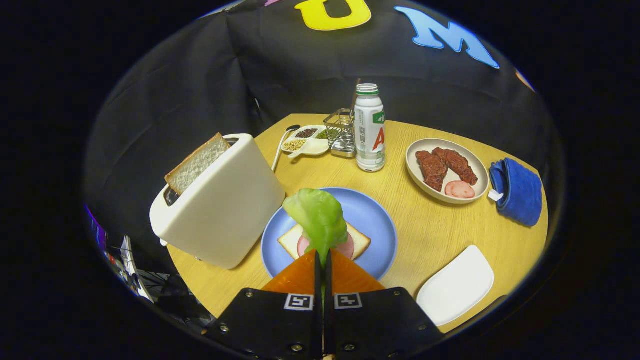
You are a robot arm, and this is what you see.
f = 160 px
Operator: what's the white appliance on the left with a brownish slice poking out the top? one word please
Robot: toaster
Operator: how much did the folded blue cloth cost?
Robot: can't tell its price from the photo.
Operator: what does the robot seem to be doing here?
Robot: making a sandwich
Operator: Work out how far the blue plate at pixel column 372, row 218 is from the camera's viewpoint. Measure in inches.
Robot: 9.6 in
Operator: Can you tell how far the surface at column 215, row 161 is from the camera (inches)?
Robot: 6.9 in
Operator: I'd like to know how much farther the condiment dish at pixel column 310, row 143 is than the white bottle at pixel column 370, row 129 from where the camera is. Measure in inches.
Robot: 7.8 in
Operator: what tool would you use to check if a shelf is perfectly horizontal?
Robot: a spirit level
